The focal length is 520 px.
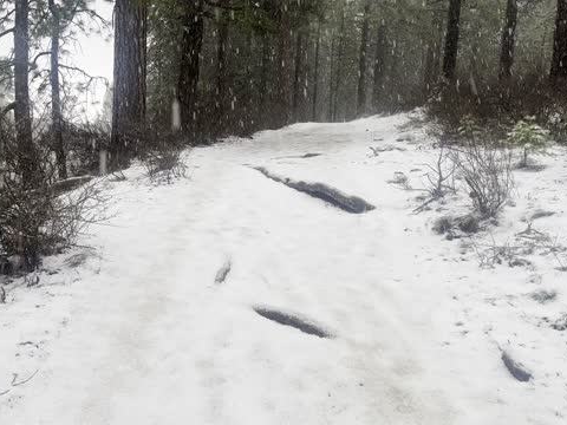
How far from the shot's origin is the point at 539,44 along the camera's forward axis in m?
27.2

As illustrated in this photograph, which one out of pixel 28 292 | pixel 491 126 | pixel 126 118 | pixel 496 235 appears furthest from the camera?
pixel 126 118

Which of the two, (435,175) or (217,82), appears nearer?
(435,175)

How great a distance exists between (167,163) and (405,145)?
13.4 ft

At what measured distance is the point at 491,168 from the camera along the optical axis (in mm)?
5016

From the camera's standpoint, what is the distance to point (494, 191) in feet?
16.2

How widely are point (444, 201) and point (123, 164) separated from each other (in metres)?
5.41

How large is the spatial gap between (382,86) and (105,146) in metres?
19.7

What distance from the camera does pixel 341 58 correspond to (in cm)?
3310

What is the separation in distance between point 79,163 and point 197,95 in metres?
4.02

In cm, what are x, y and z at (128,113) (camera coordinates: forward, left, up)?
(967, 292, 185)

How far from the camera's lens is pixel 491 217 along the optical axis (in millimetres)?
4907

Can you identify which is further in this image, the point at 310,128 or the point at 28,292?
the point at 310,128

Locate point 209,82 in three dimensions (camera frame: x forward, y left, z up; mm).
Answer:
(17256, 2459, 4331)

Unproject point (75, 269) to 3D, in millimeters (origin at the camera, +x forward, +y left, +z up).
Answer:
(4177, 1702, -467)

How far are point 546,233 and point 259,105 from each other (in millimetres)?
11841

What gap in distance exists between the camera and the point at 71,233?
14.7 ft

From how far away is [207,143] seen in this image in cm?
1151

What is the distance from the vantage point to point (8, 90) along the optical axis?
11.0 m

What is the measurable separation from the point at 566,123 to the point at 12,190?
22.3 ft

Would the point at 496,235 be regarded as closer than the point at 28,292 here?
No

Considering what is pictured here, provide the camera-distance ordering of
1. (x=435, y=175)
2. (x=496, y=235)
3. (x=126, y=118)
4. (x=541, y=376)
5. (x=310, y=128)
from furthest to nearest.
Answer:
(x=310, y=128), (x=126, y=118), (x=435, y=175), (x=496, y=235), (x=541, y=376)

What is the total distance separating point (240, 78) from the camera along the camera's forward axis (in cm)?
1760
